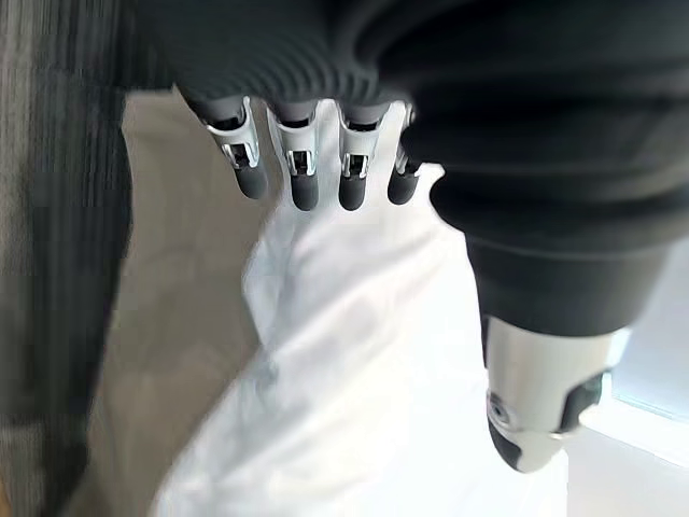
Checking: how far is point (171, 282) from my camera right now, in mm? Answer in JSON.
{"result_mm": 394}

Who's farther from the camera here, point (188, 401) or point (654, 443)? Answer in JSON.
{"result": "point (654, 443)"}

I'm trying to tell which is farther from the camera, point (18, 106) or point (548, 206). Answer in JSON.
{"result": "point (18, 106)"}

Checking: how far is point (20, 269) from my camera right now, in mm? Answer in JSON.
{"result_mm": 506}

